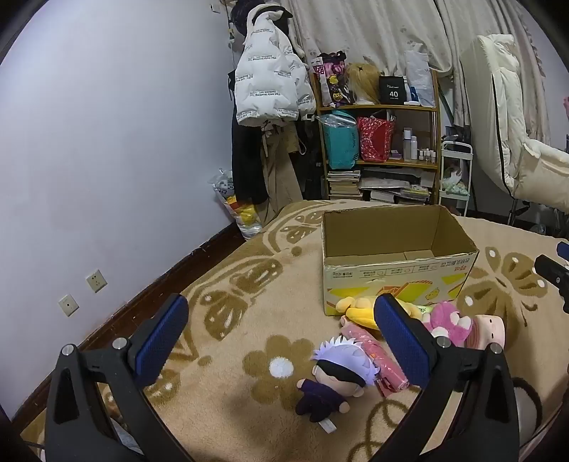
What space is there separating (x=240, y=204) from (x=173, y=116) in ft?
2.174

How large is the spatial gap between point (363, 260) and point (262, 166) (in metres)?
0.936

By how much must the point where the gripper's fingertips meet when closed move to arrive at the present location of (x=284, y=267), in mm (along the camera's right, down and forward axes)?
(7, 37, 316)

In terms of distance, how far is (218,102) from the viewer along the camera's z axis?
1196 millimetres

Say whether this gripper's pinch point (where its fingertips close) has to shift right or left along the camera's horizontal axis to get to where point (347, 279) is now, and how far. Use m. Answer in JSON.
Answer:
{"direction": "right", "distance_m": 0.086}

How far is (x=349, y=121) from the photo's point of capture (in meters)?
1.036

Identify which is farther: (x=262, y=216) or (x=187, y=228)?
(x=262, y=216)

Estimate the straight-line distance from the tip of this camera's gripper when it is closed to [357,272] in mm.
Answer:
163

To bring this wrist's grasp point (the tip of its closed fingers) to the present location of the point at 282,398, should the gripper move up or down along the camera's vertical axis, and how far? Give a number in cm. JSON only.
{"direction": "down", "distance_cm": 17.2}

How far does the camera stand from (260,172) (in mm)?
1206

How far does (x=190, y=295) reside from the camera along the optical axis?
1.382 ft

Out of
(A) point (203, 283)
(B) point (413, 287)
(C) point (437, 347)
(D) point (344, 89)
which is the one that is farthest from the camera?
(D) point (344, 89)

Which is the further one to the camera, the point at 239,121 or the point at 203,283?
the point at 239,121

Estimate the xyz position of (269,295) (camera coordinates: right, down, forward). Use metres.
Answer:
(-0.023, 0.114, 0.386)

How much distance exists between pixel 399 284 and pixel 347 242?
6.13 inches

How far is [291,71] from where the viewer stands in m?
0.885

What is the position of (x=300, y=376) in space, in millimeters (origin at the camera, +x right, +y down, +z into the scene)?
(25, 189, 242)

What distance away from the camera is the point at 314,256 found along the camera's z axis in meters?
0.458

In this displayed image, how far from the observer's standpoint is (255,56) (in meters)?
0.799

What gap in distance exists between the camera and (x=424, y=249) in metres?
0.396

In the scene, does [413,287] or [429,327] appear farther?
[413,287]

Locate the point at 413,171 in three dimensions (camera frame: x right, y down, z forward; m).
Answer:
(0.768, -0.354, 1.080)

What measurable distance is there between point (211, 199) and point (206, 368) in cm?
116.4

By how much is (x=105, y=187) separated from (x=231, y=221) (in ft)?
2.889

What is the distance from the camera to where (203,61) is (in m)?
1.024

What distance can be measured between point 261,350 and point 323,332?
0.097m

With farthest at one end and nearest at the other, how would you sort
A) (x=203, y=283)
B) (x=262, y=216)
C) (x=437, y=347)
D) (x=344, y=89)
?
(x=262, y=216), (x=344, y=89), (x=203, y=283), (x=437, y=347)
